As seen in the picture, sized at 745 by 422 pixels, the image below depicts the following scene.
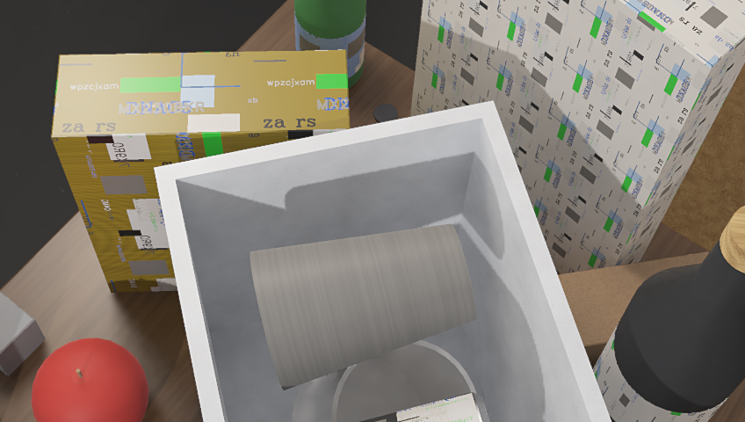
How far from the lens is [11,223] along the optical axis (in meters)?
1.92

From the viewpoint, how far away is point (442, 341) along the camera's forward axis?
2.760 feet

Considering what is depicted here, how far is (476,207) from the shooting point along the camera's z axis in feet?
2.40

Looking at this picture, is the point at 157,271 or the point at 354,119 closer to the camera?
the point at 157,271

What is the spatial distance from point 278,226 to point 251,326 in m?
0.14

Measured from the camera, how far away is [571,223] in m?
0.81

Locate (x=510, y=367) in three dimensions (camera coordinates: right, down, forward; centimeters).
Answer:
(8.7, 9.9, 73.1)

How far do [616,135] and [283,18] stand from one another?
0.38m

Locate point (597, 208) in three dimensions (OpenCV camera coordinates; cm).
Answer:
(15.0, -0.1, 77.5)

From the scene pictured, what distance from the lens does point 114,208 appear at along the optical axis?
74.5 centimetres

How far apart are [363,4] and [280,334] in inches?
14.03

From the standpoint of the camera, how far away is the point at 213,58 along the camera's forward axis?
2.293ft

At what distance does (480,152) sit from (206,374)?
0.22m

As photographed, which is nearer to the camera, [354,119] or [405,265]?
[405,265]

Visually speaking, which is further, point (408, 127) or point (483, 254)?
point (483, 254)

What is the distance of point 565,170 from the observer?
0.77 metres

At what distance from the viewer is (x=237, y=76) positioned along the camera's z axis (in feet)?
2.27
